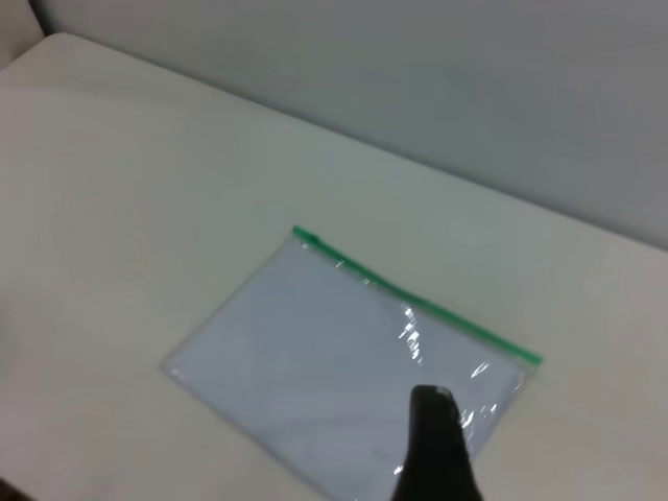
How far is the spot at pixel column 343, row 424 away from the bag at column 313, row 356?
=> 8.0 cm
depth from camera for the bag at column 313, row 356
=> 66.7 cm
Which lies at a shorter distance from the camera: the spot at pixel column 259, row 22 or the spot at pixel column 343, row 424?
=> the spot at pixel column 343, row 424
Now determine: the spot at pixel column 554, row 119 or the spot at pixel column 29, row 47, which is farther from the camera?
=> the spot at pixel column 29, row 47
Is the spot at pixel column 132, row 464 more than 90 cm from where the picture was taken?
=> no
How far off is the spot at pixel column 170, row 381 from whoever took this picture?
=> 65.8 cm
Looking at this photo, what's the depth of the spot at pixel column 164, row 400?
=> 64.6 cm
